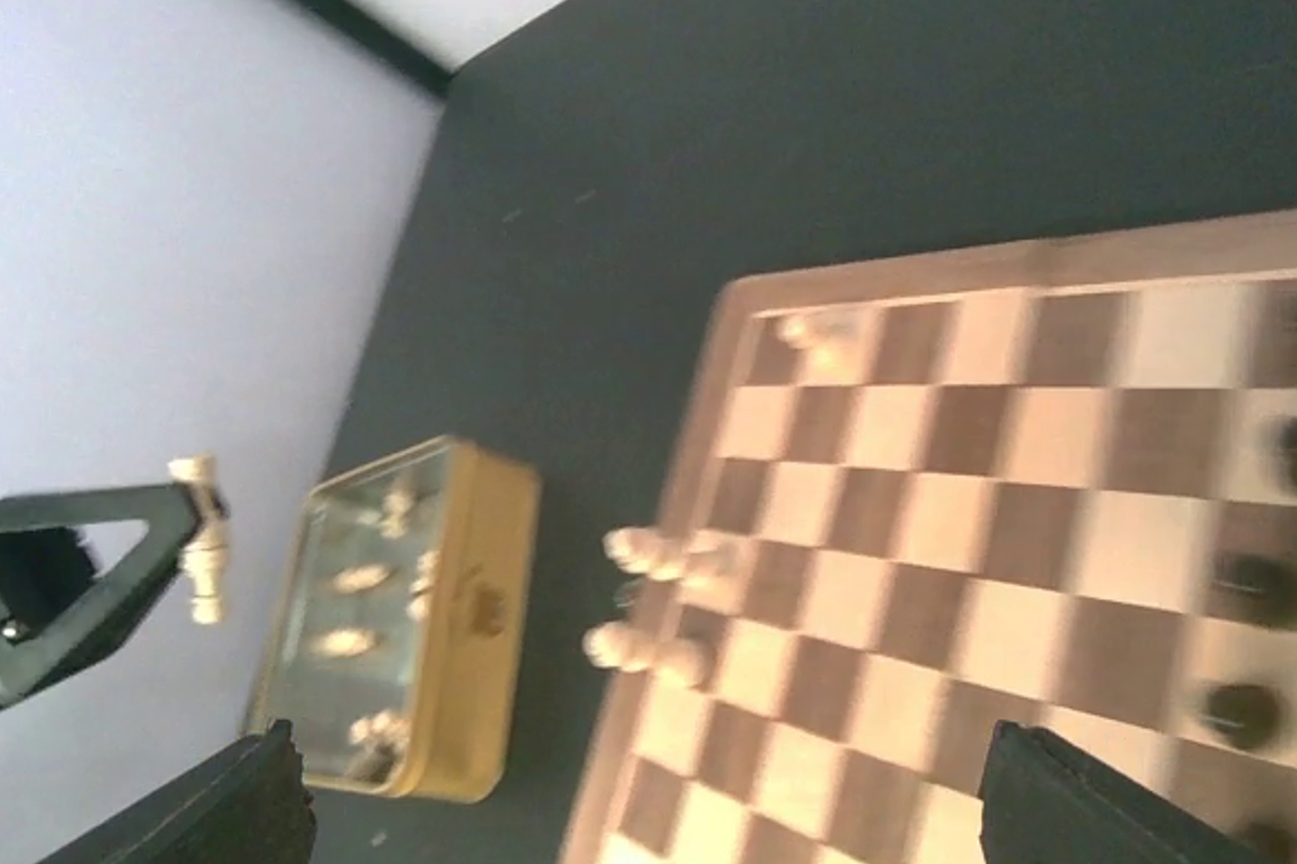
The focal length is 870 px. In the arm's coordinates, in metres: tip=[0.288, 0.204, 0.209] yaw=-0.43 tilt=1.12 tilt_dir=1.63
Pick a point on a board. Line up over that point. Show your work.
Board: at (976, 514)
Going straight down, the gripper lands at: (1155, 851)
Gap right in the picture ≈ -0.027 m
Gap up in the picture ≈ 0.098 m
Picture right, in the arm's axes = (cos(yaw), sin(yaw)) = (cos(-0.43), sin(-0.43)) = (0.909, -0.417)
Picture up, in the arm's axes = (-sin(yaw), cos(yaw)) = (0.417, 0.909)
Move = gap right × picture right + gap up × picture up = -0.027 × (0.909, -0.417) + 0.098 × (0.417, 0.909) = (0.016, 0.100) m
Target = tip + move = (0.288, 0.204) + (0.016, 0.100) = (0.304, 0.304) m
Length of the move = √(0.016² + 0.100²) = 0.101 m
Lined up to begin with (within 0.02 m)? 0.101 ≥ 0.02, so no
